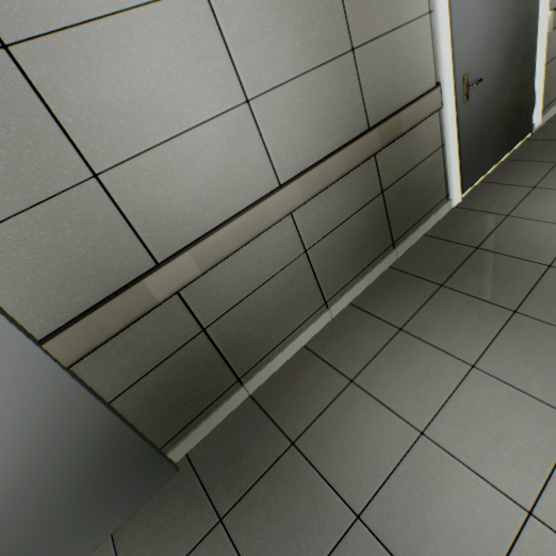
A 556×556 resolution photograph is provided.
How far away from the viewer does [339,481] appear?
5.75 feet

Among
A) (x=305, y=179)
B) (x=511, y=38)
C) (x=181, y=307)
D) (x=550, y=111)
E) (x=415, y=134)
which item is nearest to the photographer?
(x=181, y=307)

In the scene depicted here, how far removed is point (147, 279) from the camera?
1680 millimetres

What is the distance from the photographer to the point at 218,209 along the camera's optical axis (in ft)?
5.98

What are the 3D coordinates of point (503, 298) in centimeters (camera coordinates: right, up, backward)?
(150, -13, -218)

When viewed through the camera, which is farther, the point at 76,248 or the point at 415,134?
the point at 415,134

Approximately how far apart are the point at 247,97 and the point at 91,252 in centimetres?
106

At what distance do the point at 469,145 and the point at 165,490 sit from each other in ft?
11.6

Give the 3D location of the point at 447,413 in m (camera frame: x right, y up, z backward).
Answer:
(0.90, -0.71, -1.79)

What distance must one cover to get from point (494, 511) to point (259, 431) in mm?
1234

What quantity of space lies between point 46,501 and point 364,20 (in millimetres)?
3055

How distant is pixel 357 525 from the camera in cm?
159

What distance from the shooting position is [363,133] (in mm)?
2162

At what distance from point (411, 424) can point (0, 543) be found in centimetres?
199

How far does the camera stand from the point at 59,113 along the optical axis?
1.33 metres

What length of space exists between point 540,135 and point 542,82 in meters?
0.55

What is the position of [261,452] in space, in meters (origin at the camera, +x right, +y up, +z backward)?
(-0.09, -0.99, -2.03)

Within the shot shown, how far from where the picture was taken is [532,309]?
6.71ft

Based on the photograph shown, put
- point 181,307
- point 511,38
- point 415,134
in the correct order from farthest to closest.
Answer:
point 511,38, point 415,134, point 181,307

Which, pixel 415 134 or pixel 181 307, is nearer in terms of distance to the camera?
pixel 181 307

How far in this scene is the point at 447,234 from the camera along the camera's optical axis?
113 inches

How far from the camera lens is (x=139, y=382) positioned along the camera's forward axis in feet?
6.22

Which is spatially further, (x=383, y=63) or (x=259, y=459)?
(x=383, y=63)
